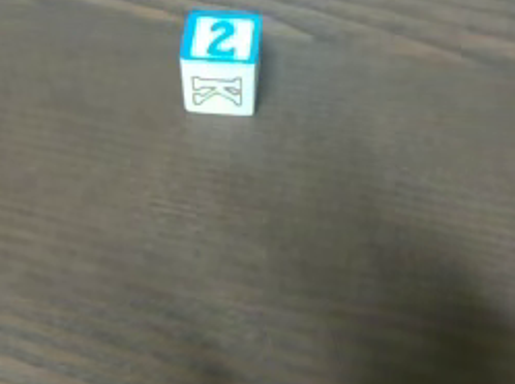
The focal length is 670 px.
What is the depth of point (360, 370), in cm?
21.4
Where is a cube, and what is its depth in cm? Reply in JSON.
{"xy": [224, 32], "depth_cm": 26.5}
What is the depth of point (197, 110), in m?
0.28
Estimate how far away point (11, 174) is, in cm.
25.7
